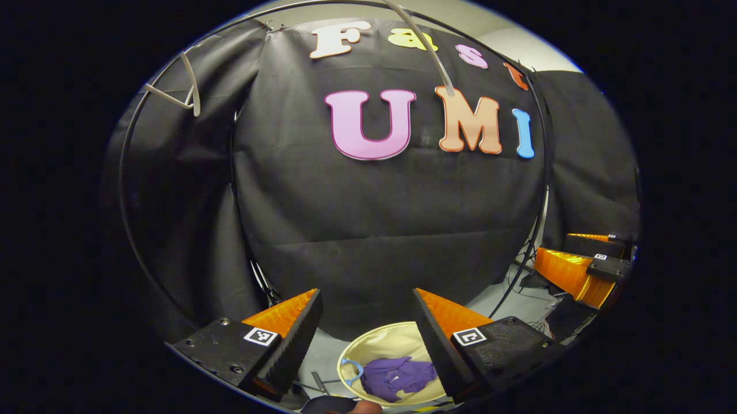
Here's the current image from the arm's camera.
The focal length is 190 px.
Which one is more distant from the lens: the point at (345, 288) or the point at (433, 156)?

The point at (345, 288)

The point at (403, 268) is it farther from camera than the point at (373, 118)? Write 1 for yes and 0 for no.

1

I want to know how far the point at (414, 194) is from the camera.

56.9 cm

